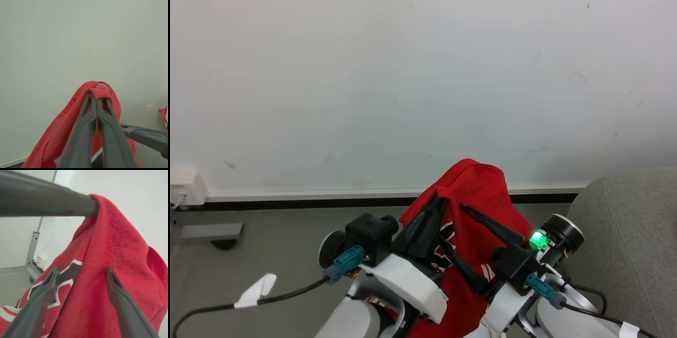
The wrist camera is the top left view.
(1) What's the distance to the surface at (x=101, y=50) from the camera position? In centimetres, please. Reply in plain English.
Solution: The surface at (x=101, y=50) sits 73.1 cm from the camera.
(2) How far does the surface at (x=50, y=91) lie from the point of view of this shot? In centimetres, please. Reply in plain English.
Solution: The distance between the lens and the surface at (x=50, y=91) is 67.4 cm.
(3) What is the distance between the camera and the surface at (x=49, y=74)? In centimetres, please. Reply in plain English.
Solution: The camera is separated from the surface at (x=49, y=74) by 64.6 cm.
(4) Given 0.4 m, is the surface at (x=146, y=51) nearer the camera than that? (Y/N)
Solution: N
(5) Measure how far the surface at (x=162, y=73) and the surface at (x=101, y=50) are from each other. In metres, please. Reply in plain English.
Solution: A straight line from the surface at (x=162, y=73) to the surface at (x=101, y=50) would be 0.623 m long.
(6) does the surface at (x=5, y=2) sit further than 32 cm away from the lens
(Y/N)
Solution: Y
